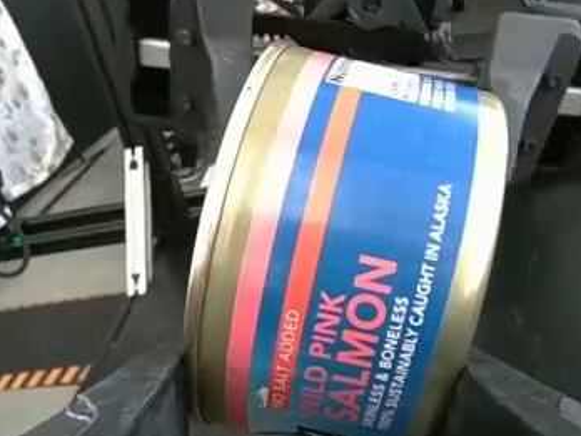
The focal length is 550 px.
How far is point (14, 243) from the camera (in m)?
0.645
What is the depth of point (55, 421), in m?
0.069
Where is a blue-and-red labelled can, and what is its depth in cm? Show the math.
Pixel: (351, 216)
Endpoints: (201, 222), (485, 285)
Size in the image = √((485 - 201)² + (285 - 222)²) = 291 px
True size ≈ 4.6 cm
Distance = focal length × true size / size in the image = 550 × 4.6 / 291 = 8.7 cm
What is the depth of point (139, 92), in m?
0.213
